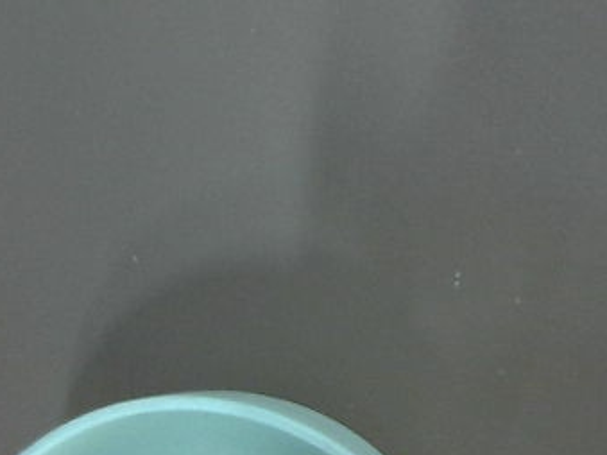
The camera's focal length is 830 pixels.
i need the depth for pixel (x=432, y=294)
0.239 m
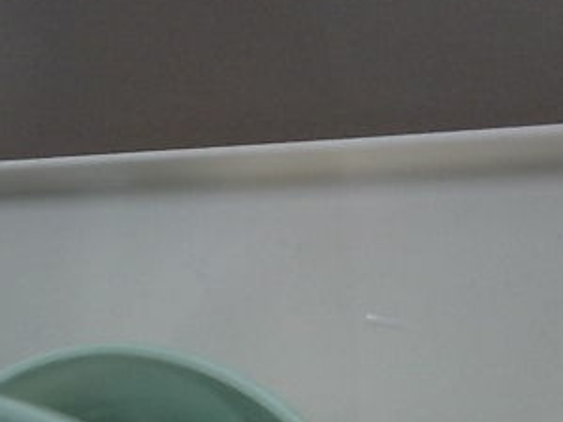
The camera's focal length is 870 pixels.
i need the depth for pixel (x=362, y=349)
0.238 m
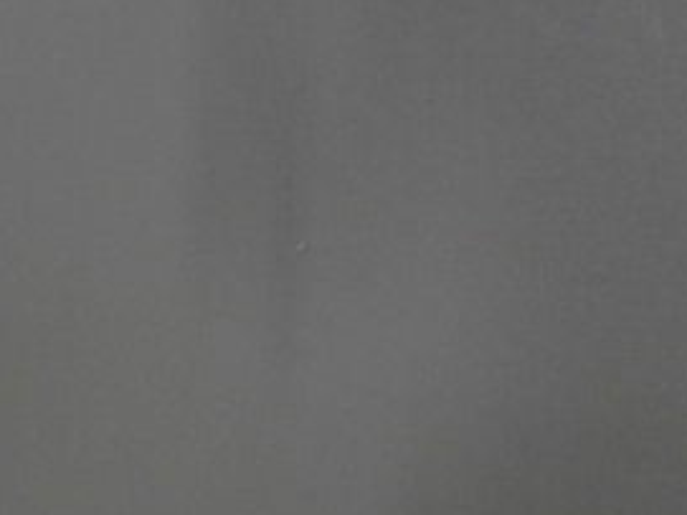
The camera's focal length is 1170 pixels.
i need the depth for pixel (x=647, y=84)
0.302 m
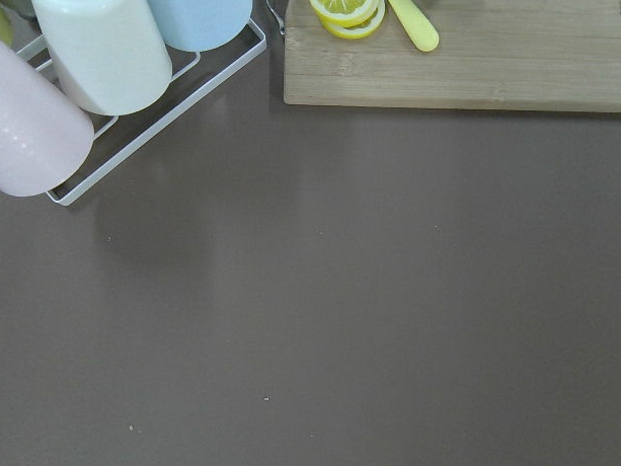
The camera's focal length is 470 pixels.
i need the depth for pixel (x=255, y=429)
0.373 m
